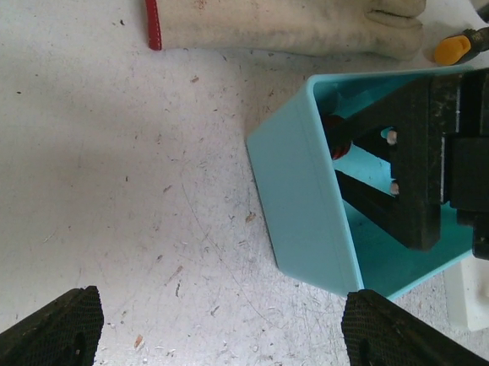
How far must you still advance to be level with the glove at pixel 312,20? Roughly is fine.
18cm
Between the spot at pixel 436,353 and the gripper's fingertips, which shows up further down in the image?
the spot at pixel 436,353
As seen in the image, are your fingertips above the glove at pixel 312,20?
no
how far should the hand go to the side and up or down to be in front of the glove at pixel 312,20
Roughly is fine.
right 6cm, then up 8cm
